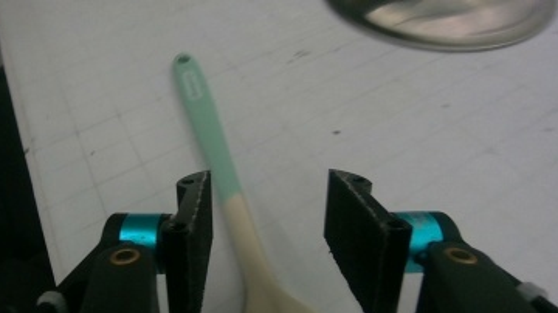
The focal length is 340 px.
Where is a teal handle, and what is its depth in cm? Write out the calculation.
Position in the image: (188, 76)
Endpoints: (195, 130), (219, 121)
Size in pixels = √((219 - 195)² + (130 - 121)²) = 26 px
Actual size ≈ 1.4 cm
Depth = focal length × actual size / size in pixels = 340 × 1.4 / 26 = 18.3 cm
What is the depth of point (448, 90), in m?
0.176
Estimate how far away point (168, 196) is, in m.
0.152
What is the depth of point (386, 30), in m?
0.203
